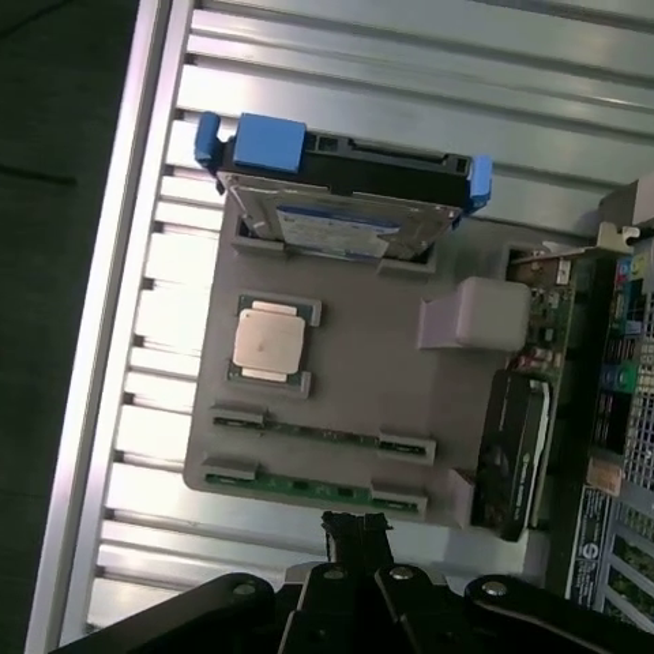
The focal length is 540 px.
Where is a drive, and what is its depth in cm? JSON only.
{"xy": [345, 206], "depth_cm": 23.1}
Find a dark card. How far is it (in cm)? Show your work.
Pixel: (514, 451)
Edges: (496, 534), (525, 374)
Size in pixels = sqrt((525 - 496)^2 + (534 - 374)^2) = 163 px
Real size ≈ 9.2 cm
Depth = focal length * real size / size in pixels = 540 * 9.2 / 163 = 30.5 cm
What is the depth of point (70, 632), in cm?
36.2
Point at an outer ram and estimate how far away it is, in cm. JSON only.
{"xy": [304, 485], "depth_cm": 34.8}
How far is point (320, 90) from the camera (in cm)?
37.4
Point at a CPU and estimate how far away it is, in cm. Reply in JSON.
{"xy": [270, 339], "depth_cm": 34.6}
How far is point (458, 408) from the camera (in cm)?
36.0
